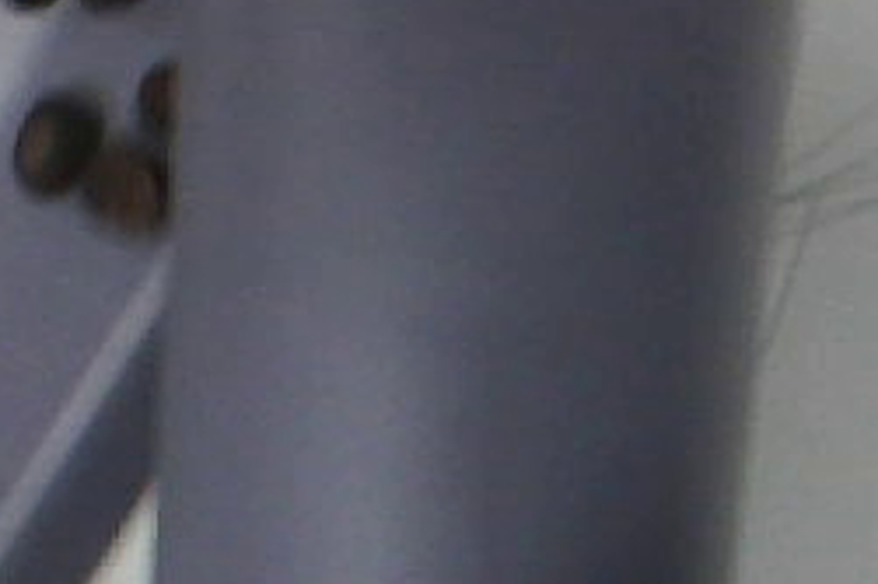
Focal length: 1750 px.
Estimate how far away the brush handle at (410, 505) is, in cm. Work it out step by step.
Real size ≈ 3.0 cm
Edges: (159, 491), (732, 524)
Size in pixels = √((732 - 159)² + (524 - 491)²) = 574 px
Distance = focal length × real size / size in pixels = 1750 × 3.0 / 574 = 9.1 cm
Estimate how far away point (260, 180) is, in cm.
8.5
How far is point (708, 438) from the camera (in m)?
0.090
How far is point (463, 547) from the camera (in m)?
0.084
